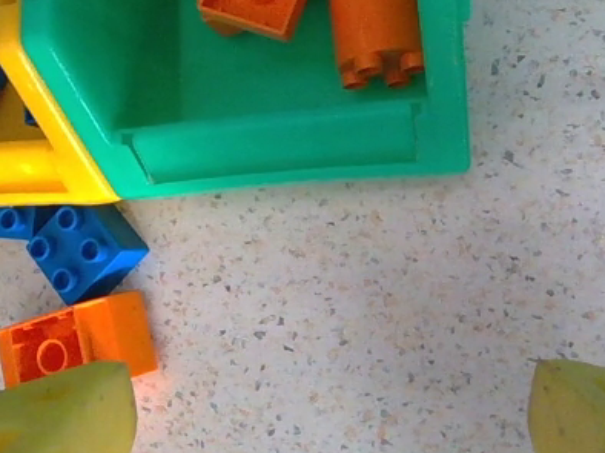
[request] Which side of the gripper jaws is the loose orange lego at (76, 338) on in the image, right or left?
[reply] left
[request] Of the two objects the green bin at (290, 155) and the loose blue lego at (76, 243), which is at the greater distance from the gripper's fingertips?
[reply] loose blue lego
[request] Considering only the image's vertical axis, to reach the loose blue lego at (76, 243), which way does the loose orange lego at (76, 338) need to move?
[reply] up
